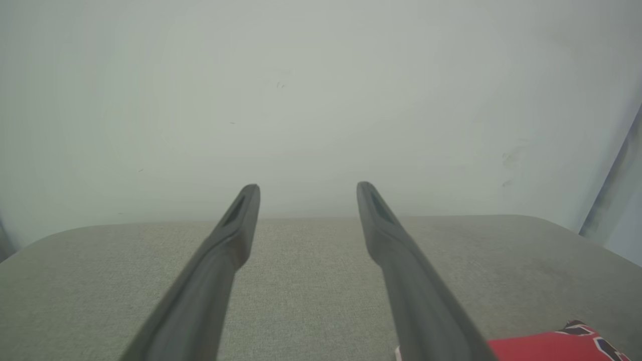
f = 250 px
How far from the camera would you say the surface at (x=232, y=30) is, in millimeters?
Somewhere near 501 mm.
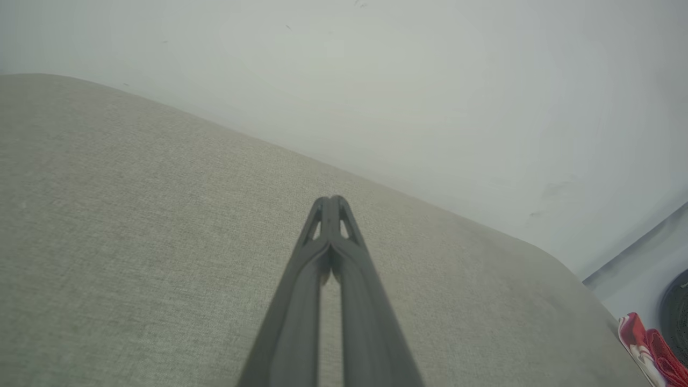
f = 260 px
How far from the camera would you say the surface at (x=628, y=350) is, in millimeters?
Somewhere near 387 mm.
